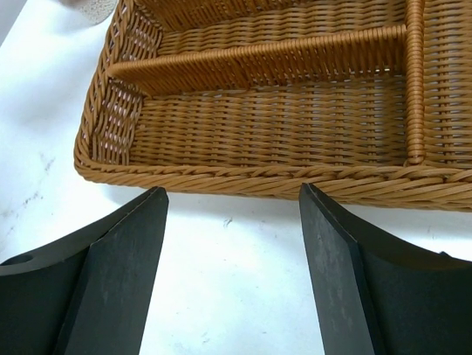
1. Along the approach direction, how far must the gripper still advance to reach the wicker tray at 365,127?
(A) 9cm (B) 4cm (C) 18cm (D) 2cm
A
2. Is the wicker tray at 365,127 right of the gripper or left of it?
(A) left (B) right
B
